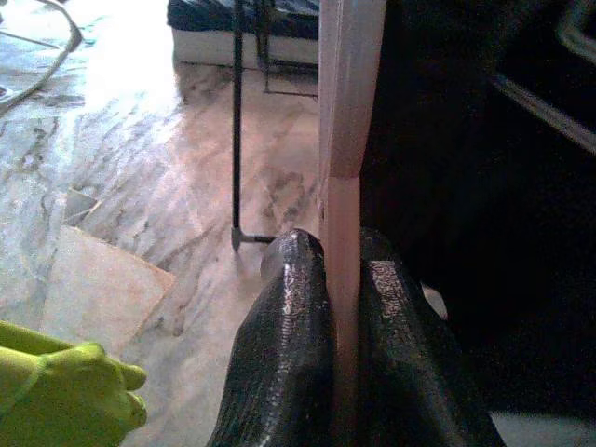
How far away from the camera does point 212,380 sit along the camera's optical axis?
70.9 cm

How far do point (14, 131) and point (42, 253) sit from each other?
0.440m

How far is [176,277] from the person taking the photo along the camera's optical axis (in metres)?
0.829

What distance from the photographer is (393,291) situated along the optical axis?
2.56 inches

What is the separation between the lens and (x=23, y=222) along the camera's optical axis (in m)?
0.876

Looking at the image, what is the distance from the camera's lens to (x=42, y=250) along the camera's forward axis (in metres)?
0.838

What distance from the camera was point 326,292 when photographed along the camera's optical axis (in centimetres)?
6.6

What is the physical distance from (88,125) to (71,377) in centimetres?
96.2

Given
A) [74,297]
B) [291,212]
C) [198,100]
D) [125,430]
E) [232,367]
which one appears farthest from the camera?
[198,100]

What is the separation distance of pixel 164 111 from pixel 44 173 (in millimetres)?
374

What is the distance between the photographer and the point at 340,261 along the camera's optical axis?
68 millimetres

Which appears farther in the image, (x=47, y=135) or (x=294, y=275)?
(x=47, y=135)

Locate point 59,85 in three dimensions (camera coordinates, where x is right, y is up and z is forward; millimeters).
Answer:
(-753, 427, 1178)

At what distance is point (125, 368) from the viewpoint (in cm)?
43.6

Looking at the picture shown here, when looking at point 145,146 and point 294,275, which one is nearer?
point 294,275

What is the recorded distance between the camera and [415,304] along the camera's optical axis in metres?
0.063

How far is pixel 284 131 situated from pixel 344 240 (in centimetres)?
110.7

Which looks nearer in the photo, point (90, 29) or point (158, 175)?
point (158, 175)

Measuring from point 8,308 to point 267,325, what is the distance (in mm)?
917

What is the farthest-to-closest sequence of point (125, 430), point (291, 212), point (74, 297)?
1. point (291, 212)
2. point (74, 297)
3. point (125, 430)

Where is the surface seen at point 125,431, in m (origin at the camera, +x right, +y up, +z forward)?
(-0.180, -0.218, 0.389)

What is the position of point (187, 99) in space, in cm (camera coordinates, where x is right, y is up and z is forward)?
(-35.3, 38.7, 119.5)
